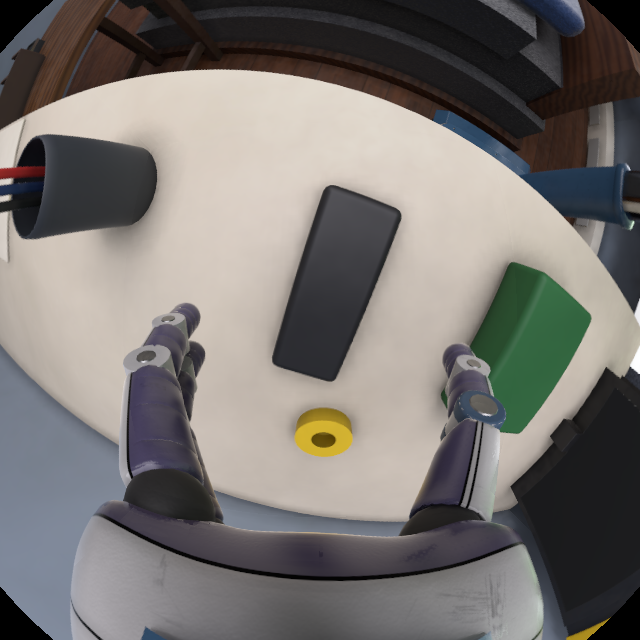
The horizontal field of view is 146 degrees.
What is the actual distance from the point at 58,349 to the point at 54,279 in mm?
148

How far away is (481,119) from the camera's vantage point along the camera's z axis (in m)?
0.796

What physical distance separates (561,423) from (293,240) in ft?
1.932

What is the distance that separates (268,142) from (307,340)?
0.186 metres

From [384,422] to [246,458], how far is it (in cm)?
21.6

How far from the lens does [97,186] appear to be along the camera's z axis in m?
0.120

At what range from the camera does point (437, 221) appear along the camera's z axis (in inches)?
7.92

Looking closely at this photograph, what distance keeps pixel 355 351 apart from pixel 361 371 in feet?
0.086

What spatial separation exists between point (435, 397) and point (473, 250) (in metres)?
0.177

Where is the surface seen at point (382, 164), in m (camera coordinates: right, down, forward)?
(0.054, -0.135, 0.185)

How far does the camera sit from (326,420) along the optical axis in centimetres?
26.5

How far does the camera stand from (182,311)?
10.9 centimetres

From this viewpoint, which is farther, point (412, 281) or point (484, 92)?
point (484, 92)

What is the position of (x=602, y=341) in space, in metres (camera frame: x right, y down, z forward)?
(0.504, 0.038, 0.239)

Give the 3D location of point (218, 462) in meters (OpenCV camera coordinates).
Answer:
(-0.168, 0.236, 0.346)

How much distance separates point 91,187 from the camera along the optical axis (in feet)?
0.375

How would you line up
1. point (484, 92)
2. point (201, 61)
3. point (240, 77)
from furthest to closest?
point (201, 61) → point (484, 92) → point (240, 77)

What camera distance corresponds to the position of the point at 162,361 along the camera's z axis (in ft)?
0.220

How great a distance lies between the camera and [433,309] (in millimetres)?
234

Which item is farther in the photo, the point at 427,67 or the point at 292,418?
the point at 427,67

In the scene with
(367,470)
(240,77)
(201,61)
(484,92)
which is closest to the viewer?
(240,77)

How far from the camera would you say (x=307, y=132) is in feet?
0.576

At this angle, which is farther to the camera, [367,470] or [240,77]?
[367,470]
